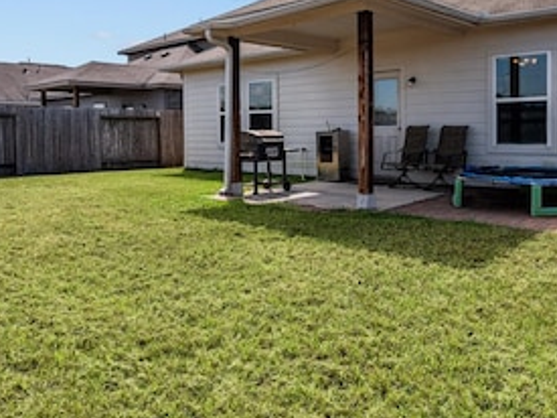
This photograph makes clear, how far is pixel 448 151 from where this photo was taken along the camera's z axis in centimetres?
967

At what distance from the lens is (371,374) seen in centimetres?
320

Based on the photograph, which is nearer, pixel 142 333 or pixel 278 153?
pixel 142 333

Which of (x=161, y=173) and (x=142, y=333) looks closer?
(x=142, y=333)

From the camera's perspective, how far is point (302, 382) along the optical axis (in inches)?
123

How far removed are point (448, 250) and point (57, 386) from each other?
3.67 meters

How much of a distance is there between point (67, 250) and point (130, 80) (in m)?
16.6

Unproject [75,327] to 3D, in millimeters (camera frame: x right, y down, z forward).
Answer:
(-1245, 712, 3861)

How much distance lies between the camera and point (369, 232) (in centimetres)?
653

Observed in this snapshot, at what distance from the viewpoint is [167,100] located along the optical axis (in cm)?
2211

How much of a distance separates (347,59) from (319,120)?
53.2 inches

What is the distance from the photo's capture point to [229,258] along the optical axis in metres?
5.44

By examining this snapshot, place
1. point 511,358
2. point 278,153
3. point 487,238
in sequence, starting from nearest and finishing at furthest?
point 511,358 → point 487,238 → point 278,153

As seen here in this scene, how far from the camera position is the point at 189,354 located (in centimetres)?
346

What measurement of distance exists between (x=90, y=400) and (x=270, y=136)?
7.22m

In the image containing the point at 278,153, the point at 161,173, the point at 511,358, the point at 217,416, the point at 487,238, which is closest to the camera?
the point at 217,416

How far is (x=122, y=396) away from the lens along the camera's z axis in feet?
9.85

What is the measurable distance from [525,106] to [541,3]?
153 centimetres

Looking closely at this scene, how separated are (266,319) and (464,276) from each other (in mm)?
1737

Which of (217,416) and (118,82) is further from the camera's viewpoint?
(118,82)

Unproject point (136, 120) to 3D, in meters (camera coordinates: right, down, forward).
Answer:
(-3.90, -2.46, 16.70)

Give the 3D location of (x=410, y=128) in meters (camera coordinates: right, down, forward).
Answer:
(2.24, -1.39, 10.34)

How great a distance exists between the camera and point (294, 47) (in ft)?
35.0
